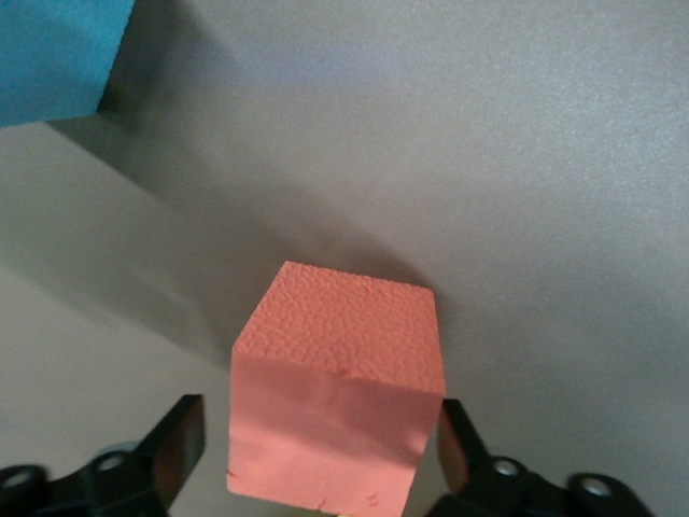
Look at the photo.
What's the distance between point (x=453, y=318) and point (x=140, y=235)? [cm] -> 13.0 centimetres
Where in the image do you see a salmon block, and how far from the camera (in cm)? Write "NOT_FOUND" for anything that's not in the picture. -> (x=339, y=378), 11.3 centimetres
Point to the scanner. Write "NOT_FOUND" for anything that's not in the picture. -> NOT_FOUND
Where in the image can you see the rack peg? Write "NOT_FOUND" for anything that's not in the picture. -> NOT_FOUND
